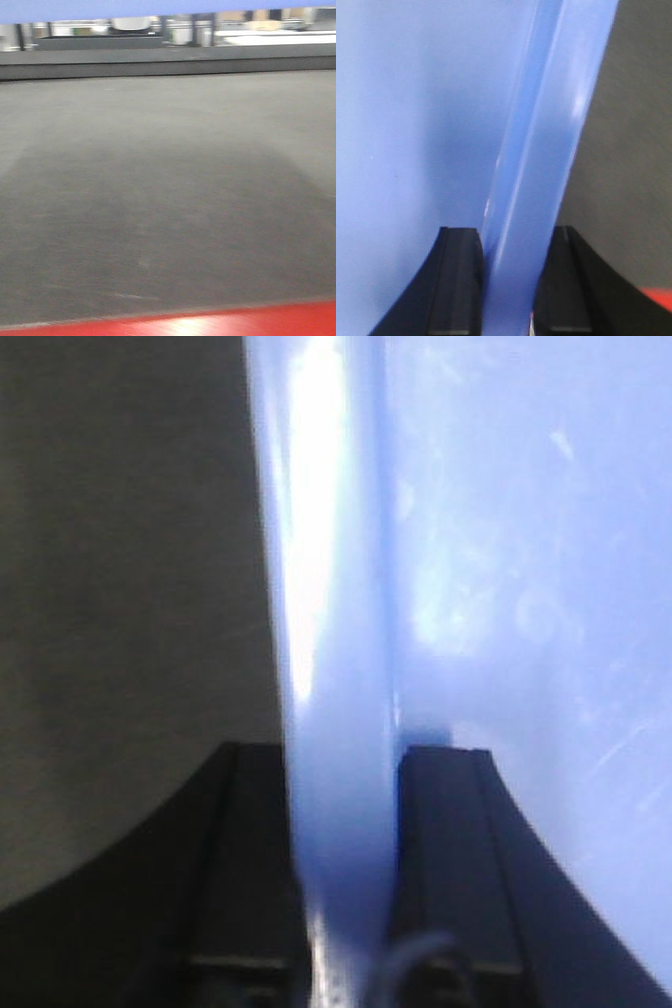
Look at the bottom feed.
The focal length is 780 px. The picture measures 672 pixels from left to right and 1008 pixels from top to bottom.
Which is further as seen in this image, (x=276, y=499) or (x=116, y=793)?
(x=116, y=793)

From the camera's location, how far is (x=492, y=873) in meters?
0.084

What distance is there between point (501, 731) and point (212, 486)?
0.193 meters

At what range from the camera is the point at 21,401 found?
11.49 inches

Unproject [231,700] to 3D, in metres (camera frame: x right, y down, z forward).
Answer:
(-0.040, 0.011, 0.303)

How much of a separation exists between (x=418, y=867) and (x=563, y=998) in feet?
0.076

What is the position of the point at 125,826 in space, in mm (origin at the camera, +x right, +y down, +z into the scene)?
(-81, 59, 307)

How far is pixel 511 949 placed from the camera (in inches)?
2.86

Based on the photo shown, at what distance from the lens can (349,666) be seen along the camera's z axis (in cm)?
9.8

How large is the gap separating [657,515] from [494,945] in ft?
0.274

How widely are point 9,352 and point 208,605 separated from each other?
0.387 feet

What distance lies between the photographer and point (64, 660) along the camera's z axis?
29.6 centimetres

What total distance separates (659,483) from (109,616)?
0.220 m

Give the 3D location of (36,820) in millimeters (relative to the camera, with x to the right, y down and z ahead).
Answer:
(-112, 55, 298)

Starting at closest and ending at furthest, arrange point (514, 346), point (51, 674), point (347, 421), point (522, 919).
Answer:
point (522, 919), point (347, 421), point (514, 346), point (51, 674)

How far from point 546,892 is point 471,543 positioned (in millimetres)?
67

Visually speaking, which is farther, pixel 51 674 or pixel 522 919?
pixel 51 674

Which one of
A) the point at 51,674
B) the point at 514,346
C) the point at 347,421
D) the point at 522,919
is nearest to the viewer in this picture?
the point at 522,919

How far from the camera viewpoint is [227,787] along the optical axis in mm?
99

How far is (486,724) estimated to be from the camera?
0.463 ft

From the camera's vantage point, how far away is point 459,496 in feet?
0.435

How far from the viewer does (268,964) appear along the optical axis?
7.7 centimetres
